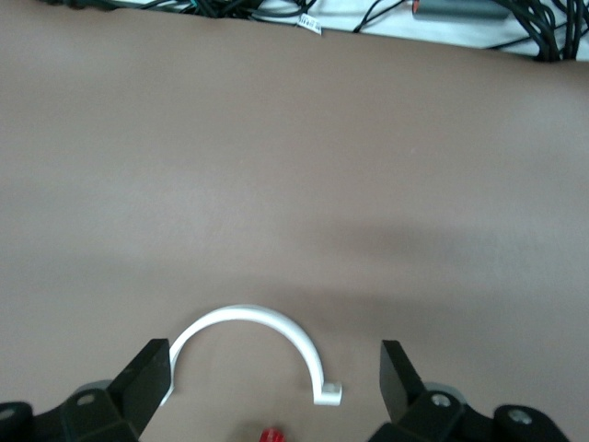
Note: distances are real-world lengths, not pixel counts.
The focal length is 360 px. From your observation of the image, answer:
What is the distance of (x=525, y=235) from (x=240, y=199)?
295 millimetres

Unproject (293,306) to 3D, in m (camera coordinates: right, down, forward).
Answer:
(-0.004, 0.084, 0.369)

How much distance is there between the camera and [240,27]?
1.227 feet

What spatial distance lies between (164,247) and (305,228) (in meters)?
0.149

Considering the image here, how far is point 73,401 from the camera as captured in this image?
10.3 cm

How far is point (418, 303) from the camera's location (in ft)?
1.200

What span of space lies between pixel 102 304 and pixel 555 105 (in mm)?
515

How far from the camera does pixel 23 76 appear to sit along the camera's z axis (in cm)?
37.8

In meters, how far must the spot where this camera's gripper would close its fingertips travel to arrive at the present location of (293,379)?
0.227

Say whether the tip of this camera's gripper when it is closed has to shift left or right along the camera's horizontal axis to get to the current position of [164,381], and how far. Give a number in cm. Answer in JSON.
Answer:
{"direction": "left", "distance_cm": 4.4}

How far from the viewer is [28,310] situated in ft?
1.233

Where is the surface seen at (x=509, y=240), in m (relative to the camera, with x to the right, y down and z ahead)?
(0.218, 0.016, 0.364)

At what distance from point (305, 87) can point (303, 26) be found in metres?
0.066

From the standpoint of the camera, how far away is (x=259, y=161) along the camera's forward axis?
1.219 ft

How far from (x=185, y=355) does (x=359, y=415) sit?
0.628 ft

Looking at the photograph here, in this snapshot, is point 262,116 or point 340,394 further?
point 262,116

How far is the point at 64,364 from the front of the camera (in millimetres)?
375

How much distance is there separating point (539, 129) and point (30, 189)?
538mm

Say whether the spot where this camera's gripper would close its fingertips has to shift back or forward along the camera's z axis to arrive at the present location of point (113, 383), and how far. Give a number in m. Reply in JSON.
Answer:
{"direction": "back", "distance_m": 0.048}

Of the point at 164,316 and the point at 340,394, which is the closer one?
the point at 340,394

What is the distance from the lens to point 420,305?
0.366 meters

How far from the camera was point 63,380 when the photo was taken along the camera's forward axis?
375mm

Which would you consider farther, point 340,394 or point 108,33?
point 108,33

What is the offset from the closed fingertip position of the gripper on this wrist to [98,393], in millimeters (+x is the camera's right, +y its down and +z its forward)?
(-50, -11, -56)

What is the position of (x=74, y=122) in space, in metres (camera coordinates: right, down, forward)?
(-0.238, -0.110, 0.377)
